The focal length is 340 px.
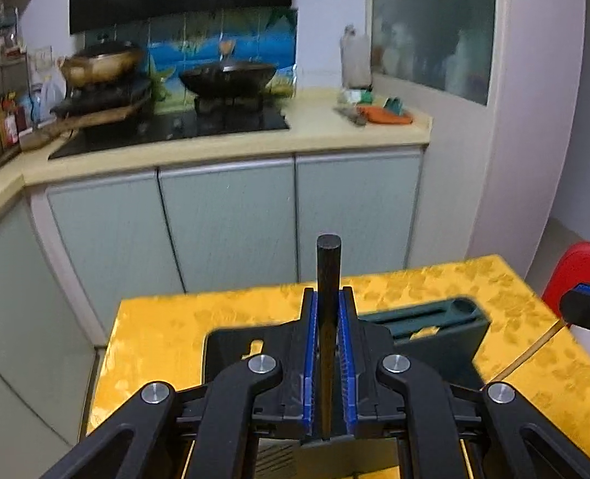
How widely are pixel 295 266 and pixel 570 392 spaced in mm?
849

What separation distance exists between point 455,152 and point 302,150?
40.0cm

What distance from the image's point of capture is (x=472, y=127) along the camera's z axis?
0.698m

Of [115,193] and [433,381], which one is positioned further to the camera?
[115,193]

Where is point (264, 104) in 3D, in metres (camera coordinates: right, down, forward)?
(-0.117, -0.489, 1.163)

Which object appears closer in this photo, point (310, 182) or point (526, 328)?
point (526, 328)

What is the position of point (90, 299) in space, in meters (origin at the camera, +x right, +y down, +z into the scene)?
(-0.705, 0.216, 1.000)

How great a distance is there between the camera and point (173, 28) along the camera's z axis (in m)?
1.067

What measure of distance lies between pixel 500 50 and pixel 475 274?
1.545 ft

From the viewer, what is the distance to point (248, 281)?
105.9 cm

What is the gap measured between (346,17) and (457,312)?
4.363ft

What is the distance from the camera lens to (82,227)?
0.853m

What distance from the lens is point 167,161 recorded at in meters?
0.809

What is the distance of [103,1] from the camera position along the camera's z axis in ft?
2.763

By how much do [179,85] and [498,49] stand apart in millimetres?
1132

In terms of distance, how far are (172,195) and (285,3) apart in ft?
2.576

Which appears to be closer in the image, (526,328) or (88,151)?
(526,328)

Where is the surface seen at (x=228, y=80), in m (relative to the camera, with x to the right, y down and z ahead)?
(-0.194, -0.440, 0.862)

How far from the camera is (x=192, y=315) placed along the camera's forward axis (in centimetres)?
46.7

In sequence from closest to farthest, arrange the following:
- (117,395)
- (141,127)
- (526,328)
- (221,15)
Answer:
(117,395), (526,328), (141,127), (221,15)

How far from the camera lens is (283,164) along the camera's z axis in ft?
2.863

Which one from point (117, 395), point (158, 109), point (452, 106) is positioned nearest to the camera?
point (117, 395)

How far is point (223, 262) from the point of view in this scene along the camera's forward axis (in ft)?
3.298
